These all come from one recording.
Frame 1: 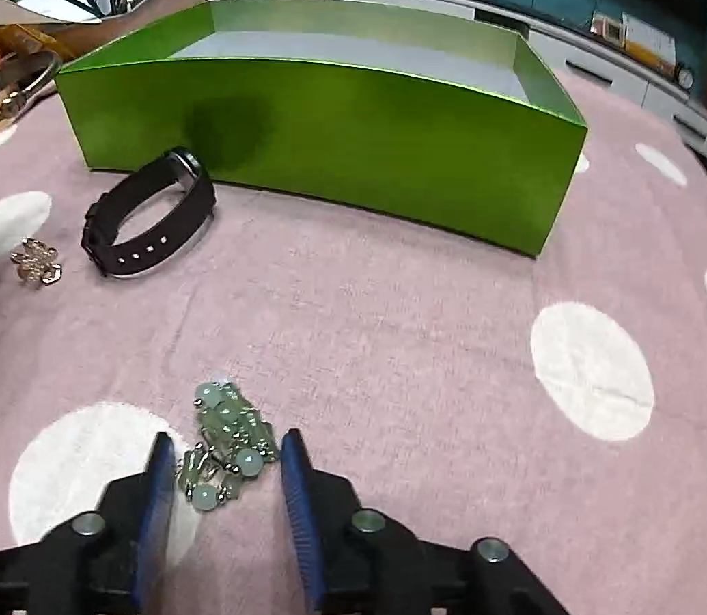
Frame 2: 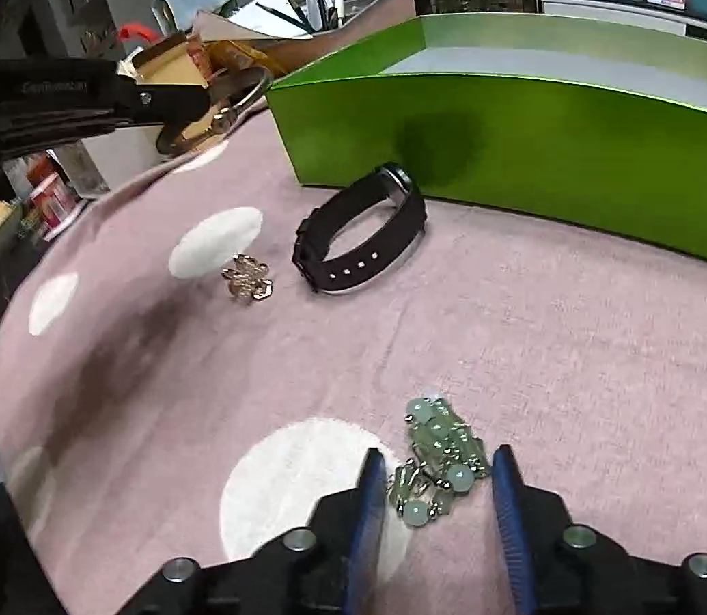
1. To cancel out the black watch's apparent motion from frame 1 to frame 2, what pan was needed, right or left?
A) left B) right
B
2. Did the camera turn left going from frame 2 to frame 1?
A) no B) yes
A
